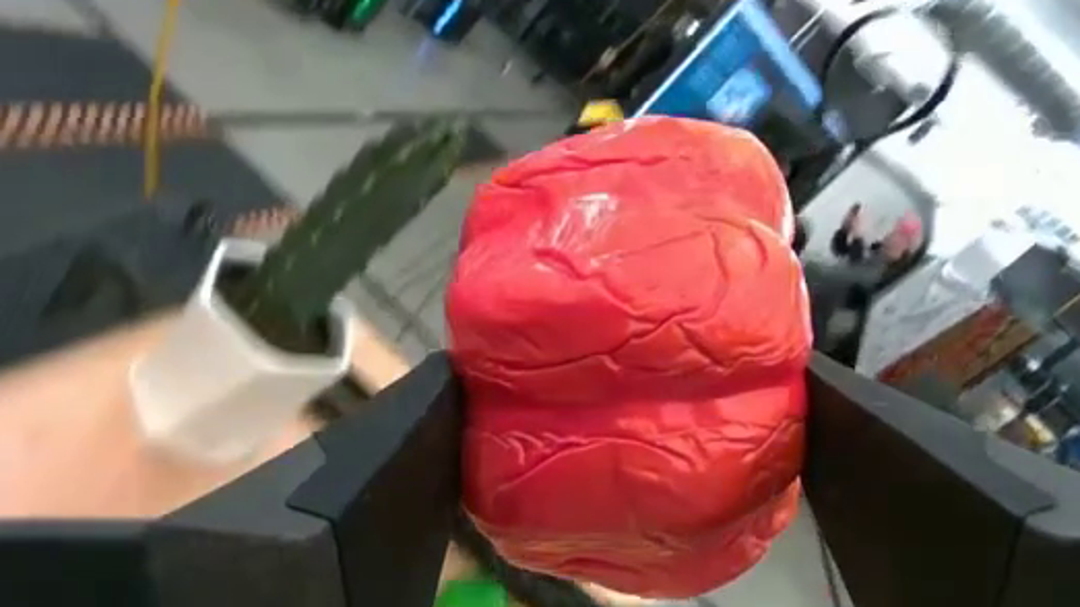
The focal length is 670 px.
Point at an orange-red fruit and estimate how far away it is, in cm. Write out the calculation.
Pixel: (630, 362)
Edge pixels: (459, 376), (811, 343)
Apparent span = √((811 - 459)² + (376 - 343)²) = 354 px
Physical span ≈ 5.0 cm
Depth = focal length × physical span / apparent span = 670 × 5.0 / 354 = 9.5 cm
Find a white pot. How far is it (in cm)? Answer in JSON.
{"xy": [279, 310], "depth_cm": 52.3}
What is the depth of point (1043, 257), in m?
4.39
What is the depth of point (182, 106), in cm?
256.3
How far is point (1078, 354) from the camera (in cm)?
435.2
